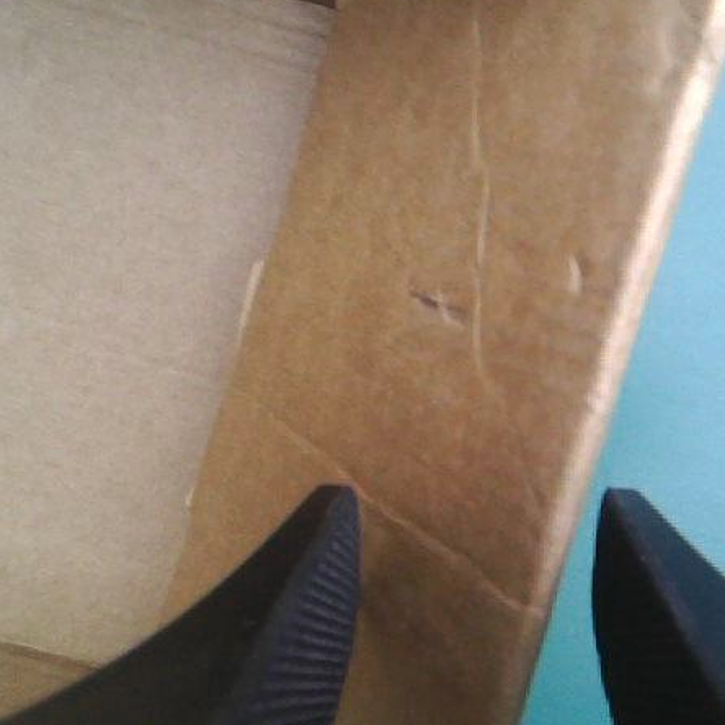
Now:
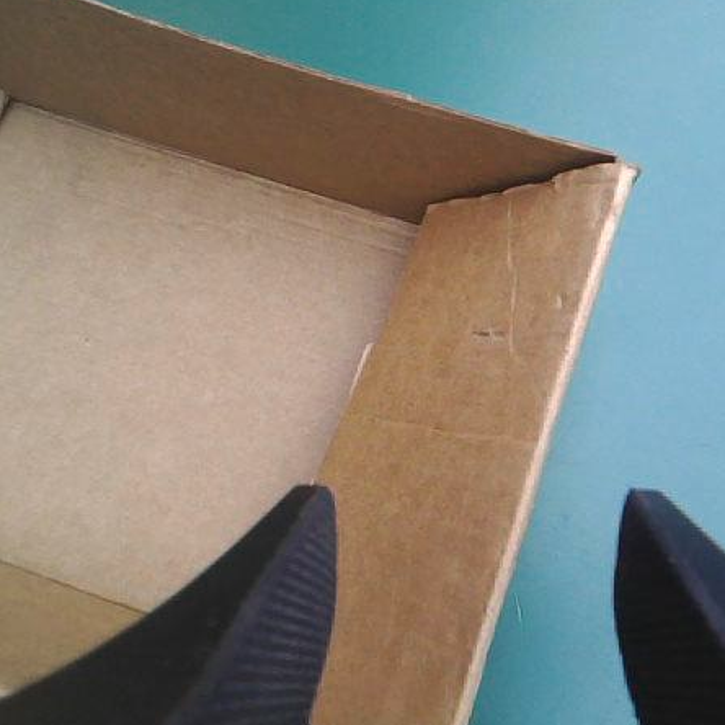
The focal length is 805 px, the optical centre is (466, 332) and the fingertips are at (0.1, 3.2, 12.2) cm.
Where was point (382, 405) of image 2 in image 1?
[278, 391]
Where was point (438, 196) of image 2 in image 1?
out of view
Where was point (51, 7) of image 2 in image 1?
out of view
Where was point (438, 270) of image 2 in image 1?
[354, 136]
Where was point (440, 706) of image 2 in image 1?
out of view
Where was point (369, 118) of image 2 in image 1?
out of view
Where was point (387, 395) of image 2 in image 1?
[284, 375]
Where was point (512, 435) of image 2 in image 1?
[480, 567]
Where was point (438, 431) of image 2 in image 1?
[354, 485]
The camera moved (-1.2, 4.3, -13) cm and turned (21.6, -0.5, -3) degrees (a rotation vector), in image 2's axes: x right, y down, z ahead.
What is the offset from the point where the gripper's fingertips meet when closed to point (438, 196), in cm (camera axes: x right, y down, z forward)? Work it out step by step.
Same point in image 1: out of view, so can't triangulate
Estimated depth ≈ 31.2 cm
Right of the camera = (x − centre x) × depth / focal length = (438 − 466) × 31.2 / 805 = -1.1 cm
Down from the camera = (y − centre y) × depth / focal length = (196 − 332) × 31.2 / 805 = -5.3 cm
Offset = (right, down, depth) − fingertips = (-1.1, -5.3, 31.2) − (0.1, 3.2, 12.2) = (-1.2, -8.5, 19.0) cm
Between the fingers? no
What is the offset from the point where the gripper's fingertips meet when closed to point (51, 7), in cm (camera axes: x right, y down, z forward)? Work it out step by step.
Same point in image 1: out of view, so can't triangulate
Estimated depth ≈ 26.6 cm
Right of the camera ≈ -13.6 cm
Down from the camera ≈ -10.6 cm
Offset = (right, down, depth) − fingertips = (-13.6, -10.6, 26.6) − (0.1, 3.2, 12.2) = (-13.7, -13.8, 14.4) cm
Between the fingers? no
